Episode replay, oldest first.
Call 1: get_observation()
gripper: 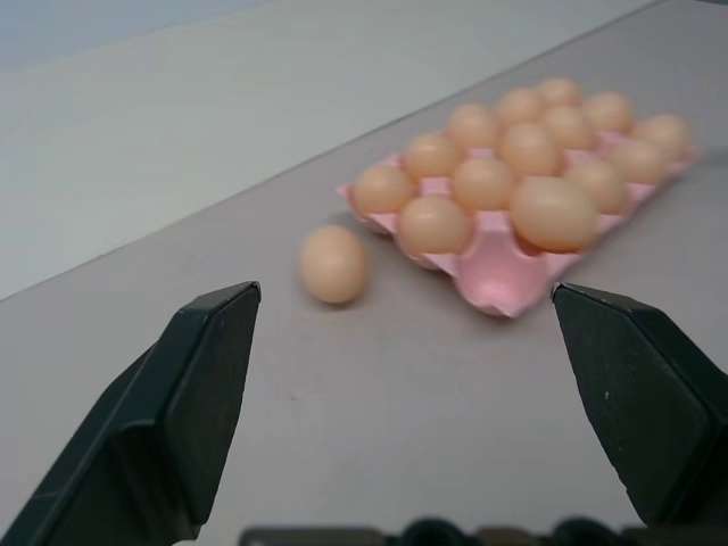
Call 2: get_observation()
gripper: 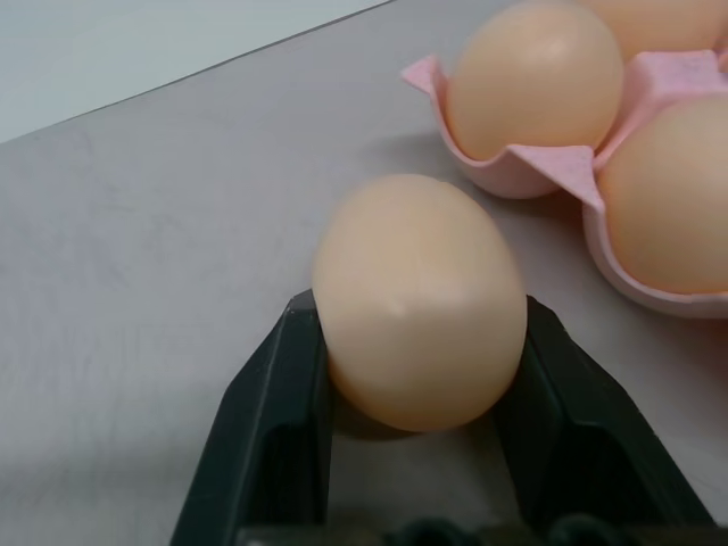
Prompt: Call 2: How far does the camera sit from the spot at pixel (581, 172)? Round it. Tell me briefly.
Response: Looks like 3 in.

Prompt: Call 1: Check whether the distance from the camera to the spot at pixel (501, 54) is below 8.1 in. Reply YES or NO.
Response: NO.

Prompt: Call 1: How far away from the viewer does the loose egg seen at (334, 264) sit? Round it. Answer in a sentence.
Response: It's roughly 9 in from the lens.

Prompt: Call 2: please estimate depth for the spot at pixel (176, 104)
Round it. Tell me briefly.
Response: Close to 5 in.

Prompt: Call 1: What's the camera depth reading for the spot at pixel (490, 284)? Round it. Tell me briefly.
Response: Roughly 10 in.

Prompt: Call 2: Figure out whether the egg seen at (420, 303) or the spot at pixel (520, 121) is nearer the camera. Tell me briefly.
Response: The egg seen at (420, 303), it seems.

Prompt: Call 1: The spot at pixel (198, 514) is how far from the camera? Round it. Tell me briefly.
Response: Around 3 in.

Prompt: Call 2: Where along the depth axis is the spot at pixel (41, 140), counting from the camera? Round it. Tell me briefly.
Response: Depth: 5 in.

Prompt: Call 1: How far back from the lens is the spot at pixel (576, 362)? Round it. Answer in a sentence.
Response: That's 4 in.

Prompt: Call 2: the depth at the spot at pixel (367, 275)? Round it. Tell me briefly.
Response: 3 in from the camera.

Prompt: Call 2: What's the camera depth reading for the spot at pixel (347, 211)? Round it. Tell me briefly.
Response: Roughly 3 in from the viewpoint.

